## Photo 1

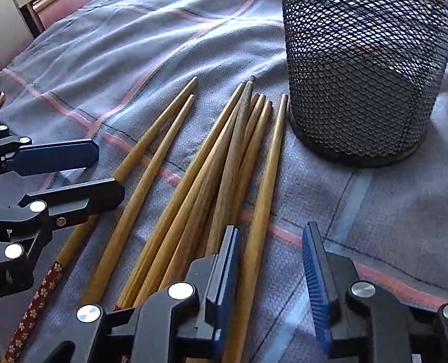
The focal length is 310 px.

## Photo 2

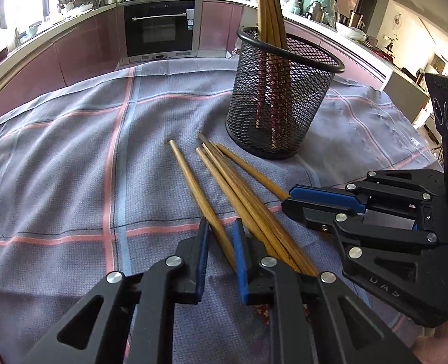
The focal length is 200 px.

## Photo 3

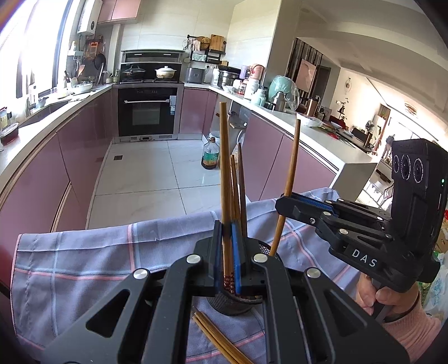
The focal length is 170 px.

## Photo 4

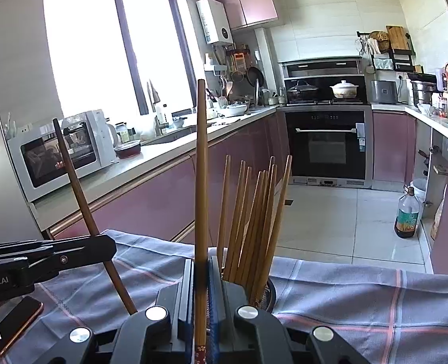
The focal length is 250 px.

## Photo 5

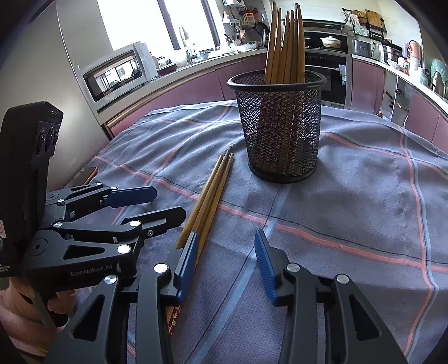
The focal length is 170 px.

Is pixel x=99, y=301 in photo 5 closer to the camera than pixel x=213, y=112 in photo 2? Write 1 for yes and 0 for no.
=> 1
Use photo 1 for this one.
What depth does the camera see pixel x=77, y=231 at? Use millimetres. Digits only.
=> 151
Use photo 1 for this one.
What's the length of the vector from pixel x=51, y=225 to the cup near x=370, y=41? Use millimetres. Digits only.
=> 150
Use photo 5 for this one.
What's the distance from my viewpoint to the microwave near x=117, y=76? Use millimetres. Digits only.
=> 553
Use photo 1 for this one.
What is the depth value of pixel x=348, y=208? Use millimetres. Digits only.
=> 127
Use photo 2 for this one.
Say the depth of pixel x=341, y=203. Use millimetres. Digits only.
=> 115
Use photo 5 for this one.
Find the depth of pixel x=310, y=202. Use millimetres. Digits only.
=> 141
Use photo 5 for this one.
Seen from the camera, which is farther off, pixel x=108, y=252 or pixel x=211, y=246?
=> pixel x=211, y=246
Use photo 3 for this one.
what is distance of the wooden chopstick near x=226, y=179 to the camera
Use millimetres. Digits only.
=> 122
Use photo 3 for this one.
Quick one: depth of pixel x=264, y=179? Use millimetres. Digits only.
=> 1185
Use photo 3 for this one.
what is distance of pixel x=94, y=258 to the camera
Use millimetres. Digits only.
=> 205
